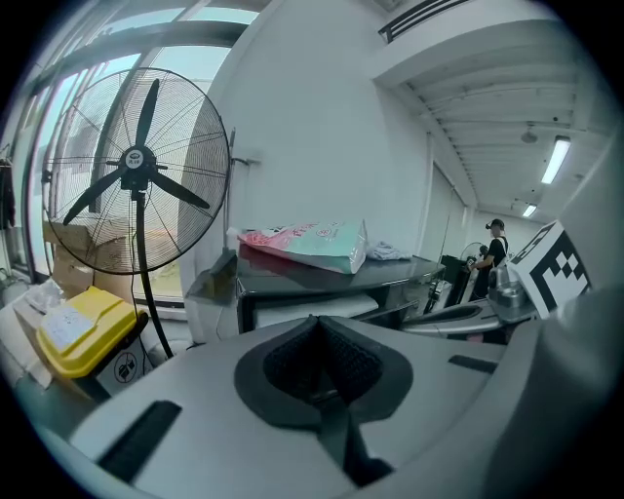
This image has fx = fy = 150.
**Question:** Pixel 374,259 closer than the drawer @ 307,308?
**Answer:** No

